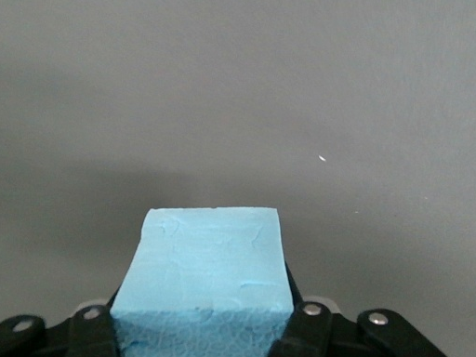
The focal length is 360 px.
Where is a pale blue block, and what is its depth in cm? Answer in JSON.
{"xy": [202, 307], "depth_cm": 11.4}
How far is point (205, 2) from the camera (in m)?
0.222
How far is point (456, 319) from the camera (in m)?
0.298
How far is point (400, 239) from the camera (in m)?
0.274
